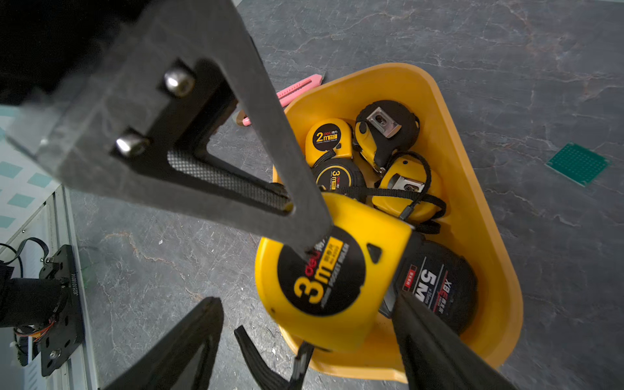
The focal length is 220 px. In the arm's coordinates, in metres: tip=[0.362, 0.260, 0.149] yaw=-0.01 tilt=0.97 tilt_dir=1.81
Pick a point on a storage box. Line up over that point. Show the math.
Storage box: at (473, 209)
Where the gripper would land: (308, 313)
Offset right in the picture ≈ 0.097 m
Offset up in the picture ≈ 0.061 m
Picture right, in the arm's axes = (cos(yaw), sin(yaw)) = (cos(-0.01), sin(-0.01)) = (1.000, -0.010)
Picture up, in the arm's axes = (-sin(yaw), cos(yaw)) = (0.010, 1.000)
Move = offset right * picture right + offset up * picture up = 0.097 * (1.000, -0.010) + 0.061 * (0.010, 1.000) = (0.098, 0.060) m
New position = tip + move = (0.362, 0.260) + (0.098, 0.060) = (0.460, 0.320) m
Length of the move = sqrt(0.098^2 + 0.060^2) = 0.115 m
Already lined up (within 0.02 m)? 0.115 >= 0.02, so no
